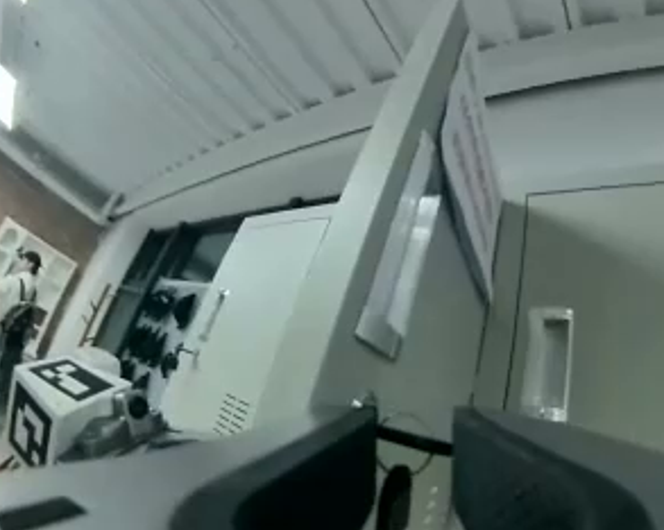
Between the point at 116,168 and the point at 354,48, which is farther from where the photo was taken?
the point at 116,168

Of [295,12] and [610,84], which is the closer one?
[610,84]

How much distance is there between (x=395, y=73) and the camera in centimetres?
141.5

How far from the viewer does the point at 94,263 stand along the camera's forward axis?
156.98 inches

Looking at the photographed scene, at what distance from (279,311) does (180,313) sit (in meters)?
2.229

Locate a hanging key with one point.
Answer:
[390,513]

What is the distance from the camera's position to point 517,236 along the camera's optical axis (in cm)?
33.5

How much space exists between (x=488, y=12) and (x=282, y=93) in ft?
3.802

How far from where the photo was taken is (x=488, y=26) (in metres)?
1.029

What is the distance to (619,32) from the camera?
74.0cm

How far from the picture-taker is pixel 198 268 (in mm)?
2916

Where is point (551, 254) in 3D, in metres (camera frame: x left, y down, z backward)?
(-0.221, -0.008, -0.300)

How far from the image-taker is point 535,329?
0.279 metres

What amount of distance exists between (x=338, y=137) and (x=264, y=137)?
26.06 inches

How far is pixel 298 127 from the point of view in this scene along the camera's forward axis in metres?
1.838

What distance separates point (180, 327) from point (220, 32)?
1.891m

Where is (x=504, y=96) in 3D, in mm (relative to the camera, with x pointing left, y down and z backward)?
(-639, -654, -1104)

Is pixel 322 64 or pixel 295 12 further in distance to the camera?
pixel 322 64
